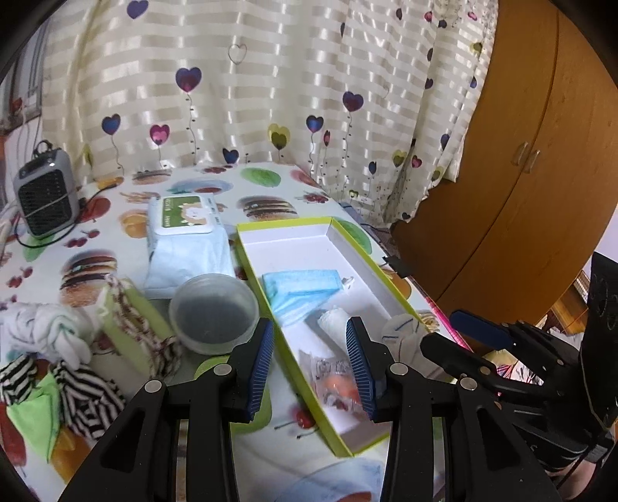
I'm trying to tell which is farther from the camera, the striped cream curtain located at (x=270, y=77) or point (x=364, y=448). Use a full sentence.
Between point (x=364, y=448) and the striped cream curtain located at (x=270, y=77), the one that lies farther from the camera is the striped cream curtain located at (x=270, y=77).

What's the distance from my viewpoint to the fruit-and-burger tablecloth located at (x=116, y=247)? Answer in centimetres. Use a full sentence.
Relative to the camera, the fruit-and-burger tablecloth located at (x=116, y=247) sits at a depth of 24.7 centimetres.

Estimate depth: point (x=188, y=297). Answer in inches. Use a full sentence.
The depth of point (x=188, y=297) is 6.5 inches.

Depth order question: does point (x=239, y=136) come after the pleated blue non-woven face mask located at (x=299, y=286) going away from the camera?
Yes

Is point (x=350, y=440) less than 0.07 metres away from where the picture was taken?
No

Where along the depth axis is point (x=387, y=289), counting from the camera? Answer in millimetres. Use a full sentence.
The distance from the camera to point (x=387, y=289) is 282 millimetres.

